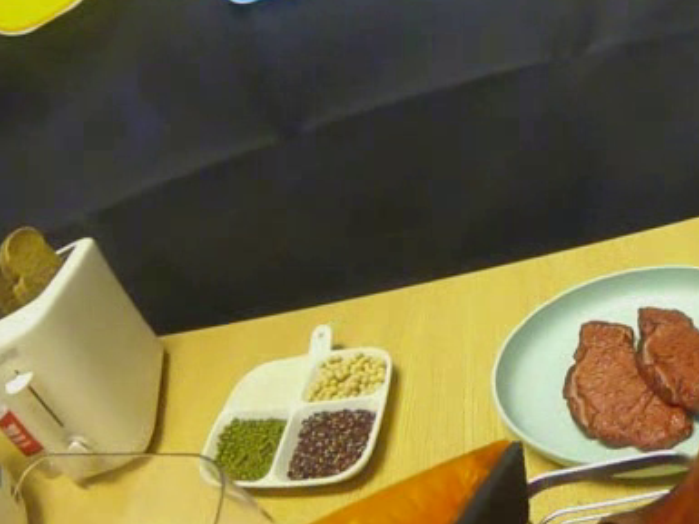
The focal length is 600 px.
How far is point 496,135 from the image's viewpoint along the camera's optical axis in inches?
22.38

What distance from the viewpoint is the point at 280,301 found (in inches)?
27.81

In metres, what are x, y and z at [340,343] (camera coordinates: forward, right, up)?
(0.522, -0.012, -0.079)

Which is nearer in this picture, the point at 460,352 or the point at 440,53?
the point at 460,352

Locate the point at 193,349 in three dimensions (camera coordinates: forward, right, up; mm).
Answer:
(629, -182, -105)

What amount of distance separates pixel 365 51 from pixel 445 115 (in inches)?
4.46

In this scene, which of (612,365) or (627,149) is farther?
(627,149)

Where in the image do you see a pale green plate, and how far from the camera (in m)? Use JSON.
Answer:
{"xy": [547, 358], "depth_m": 0.373}

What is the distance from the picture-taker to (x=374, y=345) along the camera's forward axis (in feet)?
1.633

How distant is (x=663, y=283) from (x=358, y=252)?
1.177 feet

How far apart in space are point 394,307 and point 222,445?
21.7 centimetres

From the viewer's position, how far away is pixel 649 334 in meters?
0.319

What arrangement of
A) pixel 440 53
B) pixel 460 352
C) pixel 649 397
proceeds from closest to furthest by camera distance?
pixel 649 397 → pixel 460 352 → pixel 440 53

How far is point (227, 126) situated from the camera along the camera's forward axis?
0.632 meters

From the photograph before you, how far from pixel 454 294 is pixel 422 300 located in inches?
1.28

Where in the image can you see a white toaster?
(68, 358)

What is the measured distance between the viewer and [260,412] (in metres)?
0.455

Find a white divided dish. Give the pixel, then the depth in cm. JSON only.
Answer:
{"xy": [302, 414], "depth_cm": 43.4}

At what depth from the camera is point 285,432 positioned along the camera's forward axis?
41.6cm

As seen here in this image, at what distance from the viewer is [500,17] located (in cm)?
52.2
